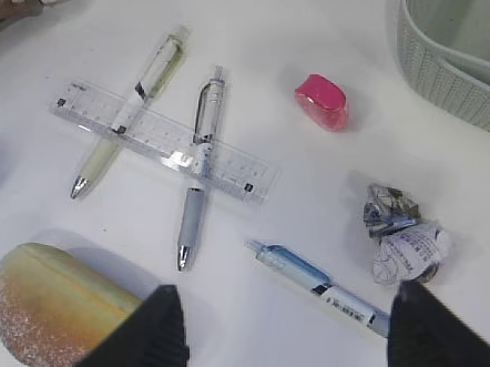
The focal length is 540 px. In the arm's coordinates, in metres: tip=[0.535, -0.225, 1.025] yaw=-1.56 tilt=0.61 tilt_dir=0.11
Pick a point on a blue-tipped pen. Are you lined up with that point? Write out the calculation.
Blue-tipped pen: at (319, 286)
Where the gripper would land, going straight down: (302, 290)
Offset right in the picture ≈ 0.011 m
Offset up in the picture ≈ 0.002 m
Picture right, in the arm's axes = (cos(yaw), sin(yaw)) = (cos(-1.56), sin(-1.56)) = (0.011, -1.000)
Picture up, in the arm's axes = (-sin(yaw), cos(yaw)) = (1.000, 0.011)
Move = offset right · picture right + offset up · picture up = 0.011 · (0.011, -1.000) + 0.002 · (1.000, 0.011) = (0.002, -0.011) m
New position = tip + move = (0.535, -0.225) + (0.002, -0.011) = (0.537, -0.236) m
Distance to move = √(0.002² + (-0.011)²) = 0.011 m
Lined up (within 0.02 m)? 0.011 < 0.02, so yes
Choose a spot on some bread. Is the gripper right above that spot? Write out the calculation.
Bread: at (60, 305)
Where the gripper would land, going straight down: (302, 290)
Offset right in the picture ≈ -0.134 m
Offset up in the picture ≈ -0.006 m
Picture right, in the arm's axes = (cos(yaw), sin(yaw)) = (cos(-1.56), sin(-1.56)) = (0.011, -1.000)
Picture up, in the arm's axes = (-sin(yaw), cos(yaw)) = (1.000, 0.011)
Move = offset right · picture right + offset up · picture up = -0.134 · (0.011, -1.000) + (-0.006) · (1.000, 0.011) = (-0.007, 0.134) m
New position = tip + move = (0.535, -0.225) + (-0.007, 0.134) = (0.528, -0.091) m
Distance to move = √((-0.007)² + 0.134²) = 0.134 m
Lined up (within 0.02 m)? 0.134 ≥ 0.02, so no
